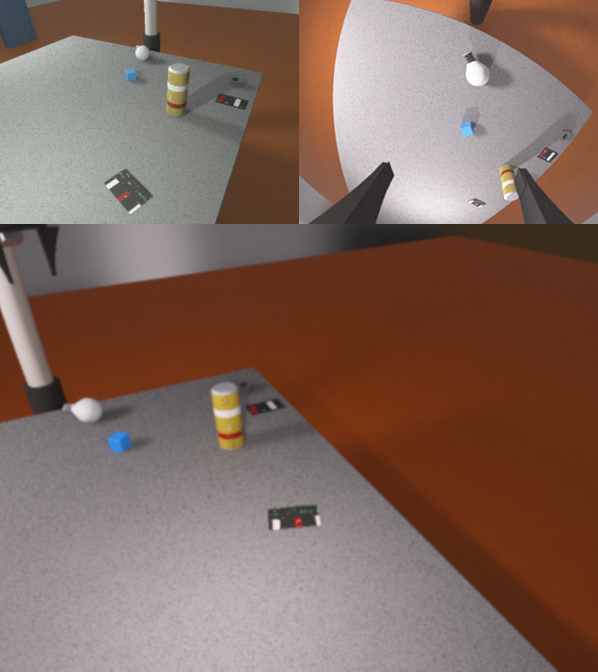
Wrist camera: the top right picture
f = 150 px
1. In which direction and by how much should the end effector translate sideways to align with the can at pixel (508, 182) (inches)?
Should be 5.7 in to the right.
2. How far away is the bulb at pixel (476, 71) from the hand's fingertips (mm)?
Around 279 mm, I'd say.
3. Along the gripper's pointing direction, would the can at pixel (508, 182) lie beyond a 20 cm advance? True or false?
true
